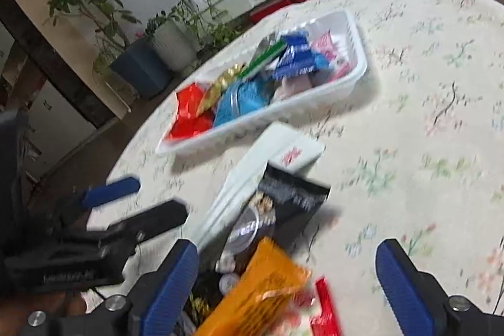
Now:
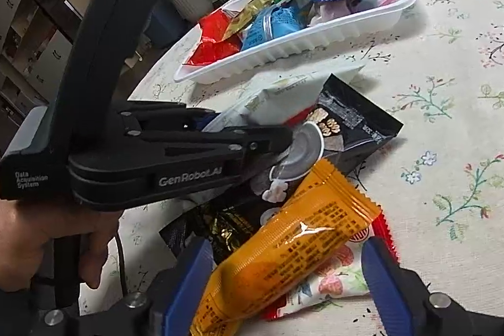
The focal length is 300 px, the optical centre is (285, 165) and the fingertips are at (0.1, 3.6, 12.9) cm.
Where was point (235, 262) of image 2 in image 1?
[208, 326]
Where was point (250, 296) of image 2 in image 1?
out of view
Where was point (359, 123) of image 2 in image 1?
[289, 198]
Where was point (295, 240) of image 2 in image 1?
[249, 304]
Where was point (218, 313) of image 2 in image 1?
out of view
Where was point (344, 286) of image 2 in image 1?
out of view
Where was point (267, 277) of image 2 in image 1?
[233, 335]
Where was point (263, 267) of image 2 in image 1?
[229, 327]
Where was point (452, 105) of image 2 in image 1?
[394, 177]
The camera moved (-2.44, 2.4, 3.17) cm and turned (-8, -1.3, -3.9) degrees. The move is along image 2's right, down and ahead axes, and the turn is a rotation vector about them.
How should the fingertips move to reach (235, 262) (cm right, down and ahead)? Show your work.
Match in image 1: (208, 326)
Lens distortion: too large to triangulate
Depth by eye ≈ 13.1 cm
Right of the camera ≈ -2.3 cm
Down from the camera ≈ 4.5 cm
Offset = (right, down, depth) − fingertips = (-2.3, 4.5, 13.1) − (0.1, 3.6, 12.9) = (-2.4, 0.9, 0.2) cm
If I closed now, would that point be between the fingertips? maybe
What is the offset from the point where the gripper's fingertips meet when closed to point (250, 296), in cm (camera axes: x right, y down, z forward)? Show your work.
Match in image 1: out of view, so can't triangulate
Depth by eye ≈ 12.6 cm
Right of the camera ≈ -1.6 cm
Down from the camera ≈ 5.9 cm
Offset = (right, down, depth) − fingertips = (-1.6, 5.9, 12.6) − (0.1, 3.6, 12.9) = (-1.7, 2.3, -0.3) cm
If I closed now, would that point be between the fingertips? no
